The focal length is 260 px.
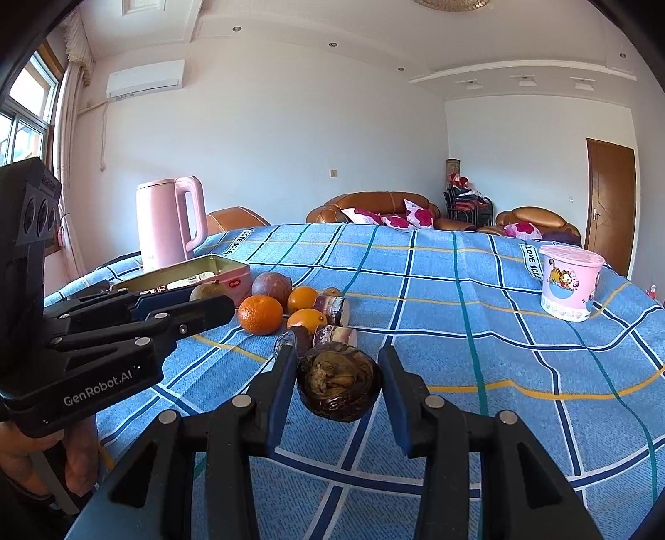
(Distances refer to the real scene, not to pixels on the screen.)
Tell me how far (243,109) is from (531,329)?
110.99 inches

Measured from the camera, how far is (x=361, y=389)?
0.331 ft

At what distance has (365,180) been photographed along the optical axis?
3064 millimetres

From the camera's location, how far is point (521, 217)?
2812 mm

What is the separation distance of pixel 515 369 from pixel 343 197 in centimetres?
282.6

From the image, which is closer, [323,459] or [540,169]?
[323,459]

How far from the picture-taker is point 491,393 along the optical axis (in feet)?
0.467

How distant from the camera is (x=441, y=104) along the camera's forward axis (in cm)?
350.3

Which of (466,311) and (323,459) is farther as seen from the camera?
(466,311)

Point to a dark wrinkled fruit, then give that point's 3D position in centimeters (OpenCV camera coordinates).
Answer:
[339, 383], at (0.2, 4.0, 10.1)

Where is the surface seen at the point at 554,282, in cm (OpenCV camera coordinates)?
(28.0, -0.5, 23.7)

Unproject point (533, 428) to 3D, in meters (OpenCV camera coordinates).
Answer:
(0.127, 0.091, 0.107)

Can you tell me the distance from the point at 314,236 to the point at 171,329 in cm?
43.3

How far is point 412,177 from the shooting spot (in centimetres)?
350.1

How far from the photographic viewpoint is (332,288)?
0.306 metres

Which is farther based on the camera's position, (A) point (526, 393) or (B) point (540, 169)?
(B) point (540, 169)

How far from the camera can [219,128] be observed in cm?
195.2

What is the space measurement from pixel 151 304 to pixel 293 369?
0.339 feet
